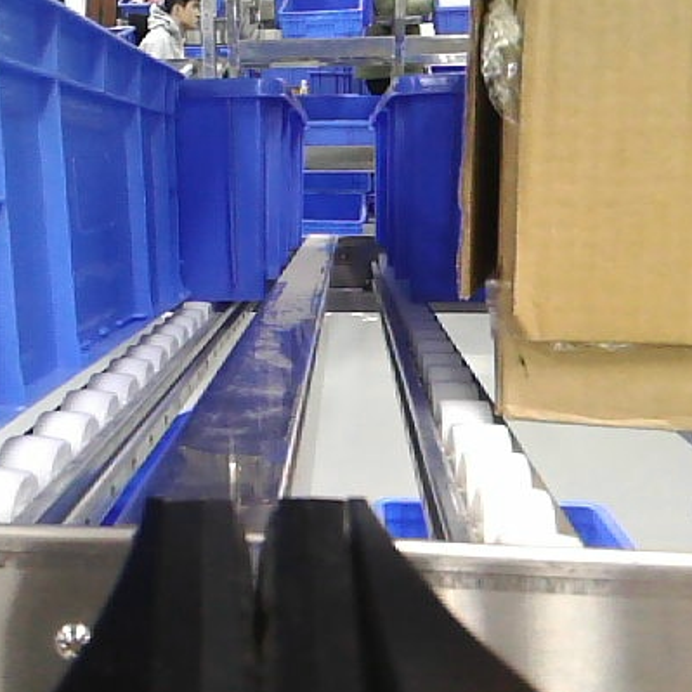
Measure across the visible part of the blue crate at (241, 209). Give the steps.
Real size ≈ 16.8 cm
Edges: (241, 80), (241, 299)
Size in pixels = 299 - 80 = 219 px
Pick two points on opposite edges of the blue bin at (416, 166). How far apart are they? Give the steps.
Real size ≈ 17.0 cm
Edges: (412, 295), (419, 75)
Size in pixels = sqrt((419 - 412)^2 + (295 - 75)^2) = 220 px
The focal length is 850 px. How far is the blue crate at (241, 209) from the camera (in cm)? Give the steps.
Depth = focal length * real size / size in pixels = 850 * 16.8 / 219 = 65.2 cm
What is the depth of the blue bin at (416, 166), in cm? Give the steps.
Depth = focal length * real size / size in pixels = 850 * 17.0 / 220 = 65.7 cm
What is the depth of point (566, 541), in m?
0.250
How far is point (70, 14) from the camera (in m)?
0.381
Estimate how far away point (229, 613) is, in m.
0.087
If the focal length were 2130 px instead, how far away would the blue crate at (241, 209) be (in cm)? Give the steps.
Depth = focal length * real size / size in pixels = 2130 * 16.8 / 219 = 163.4 cm
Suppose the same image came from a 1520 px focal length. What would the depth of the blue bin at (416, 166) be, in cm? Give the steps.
Depth = focal length * real size / size in pixels = 1520 * 17.0 / 220 = 117.5 cm
